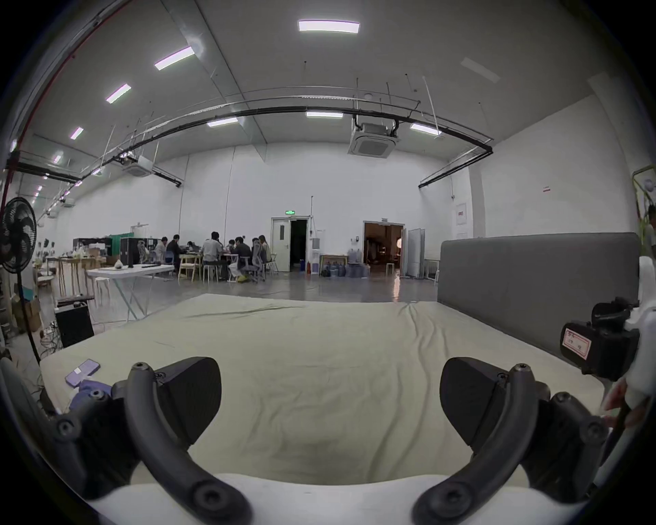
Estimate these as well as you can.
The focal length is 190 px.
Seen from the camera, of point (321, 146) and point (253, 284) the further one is point (321, 146).
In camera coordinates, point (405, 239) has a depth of 714 cm.
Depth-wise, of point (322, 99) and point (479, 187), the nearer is point (322, 99).
